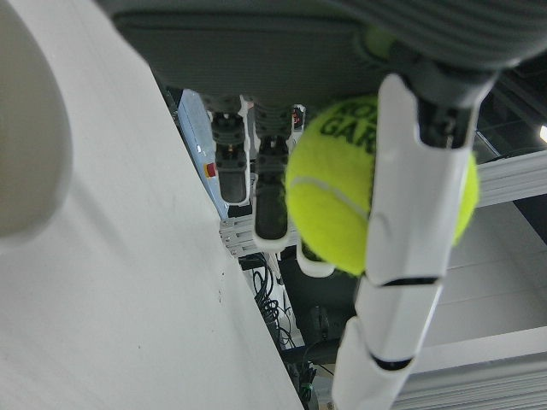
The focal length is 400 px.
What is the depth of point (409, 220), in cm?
7.6
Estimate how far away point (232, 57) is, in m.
0.082
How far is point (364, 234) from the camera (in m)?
0.099
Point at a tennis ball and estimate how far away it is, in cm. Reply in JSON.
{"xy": [329, 175], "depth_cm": 9.6}
